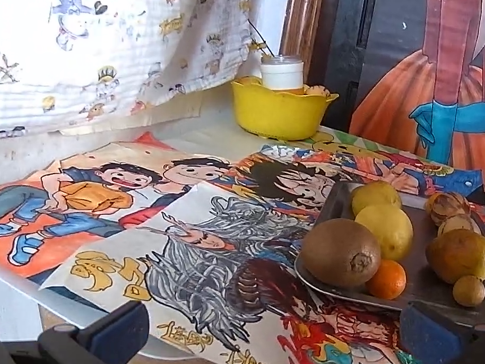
Input: If the robot was trying to centre the large brown fruit at pixel (x=340, y=251), did its aim overshoot to the right?
[a] yes [b] no
Output: [b] no
Input: Should a person facing the camera turn left to look at the metal tray at pixel (x=425, y=287)?
[a] no [b] yes
Output: [b] yes
